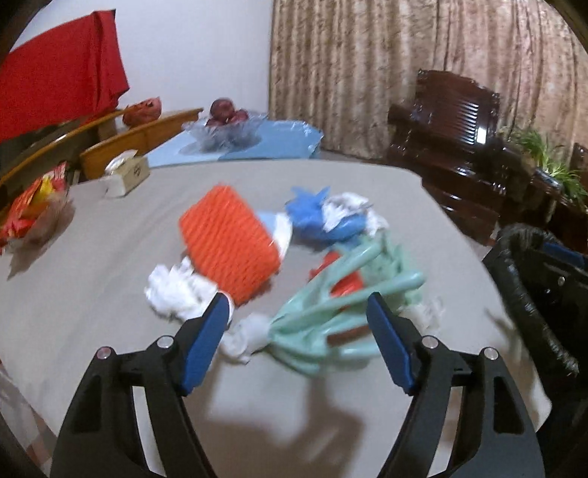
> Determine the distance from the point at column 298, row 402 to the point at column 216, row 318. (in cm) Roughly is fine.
10 cm.
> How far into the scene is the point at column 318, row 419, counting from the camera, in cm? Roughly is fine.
13 cm.
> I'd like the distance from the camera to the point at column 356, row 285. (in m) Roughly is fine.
0.20 m.
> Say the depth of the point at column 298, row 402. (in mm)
142 mm.
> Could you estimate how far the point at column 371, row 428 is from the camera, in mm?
120 mm.
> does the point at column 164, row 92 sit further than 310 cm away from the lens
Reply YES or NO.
NO.
